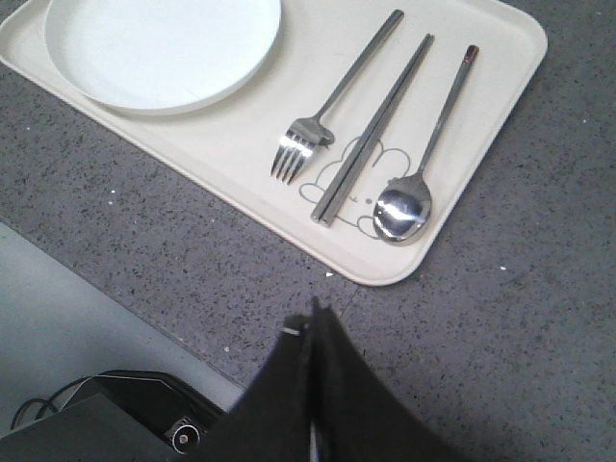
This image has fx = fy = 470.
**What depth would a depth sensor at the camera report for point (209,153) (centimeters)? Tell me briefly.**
About 34.7 centimetres from the camera.

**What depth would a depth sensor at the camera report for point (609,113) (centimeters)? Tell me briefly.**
About 36.0 centimetres from the camera.

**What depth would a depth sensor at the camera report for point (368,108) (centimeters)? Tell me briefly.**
About 36.3 centimetres from the camera.

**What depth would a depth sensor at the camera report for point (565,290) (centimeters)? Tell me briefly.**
About 30.5 centimetres from the camera.

